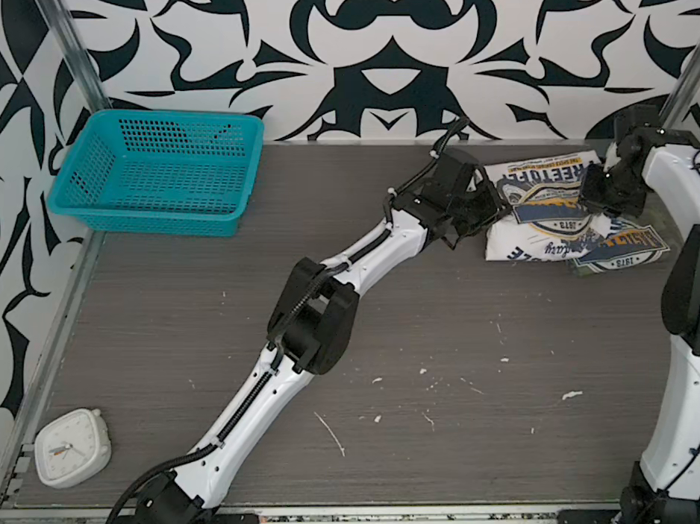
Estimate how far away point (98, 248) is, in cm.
110.8
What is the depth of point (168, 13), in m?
1.040
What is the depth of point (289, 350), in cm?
71.3
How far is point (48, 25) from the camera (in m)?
1.025
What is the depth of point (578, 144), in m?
1.263
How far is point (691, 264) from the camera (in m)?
0.592
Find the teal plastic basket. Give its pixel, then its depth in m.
(164, 172), 1.184 m
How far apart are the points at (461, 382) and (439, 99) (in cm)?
58.4
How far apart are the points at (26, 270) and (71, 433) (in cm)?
29.5
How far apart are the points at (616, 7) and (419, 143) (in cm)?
47.2
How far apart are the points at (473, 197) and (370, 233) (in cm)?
25.2
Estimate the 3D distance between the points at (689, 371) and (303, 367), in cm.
43.4
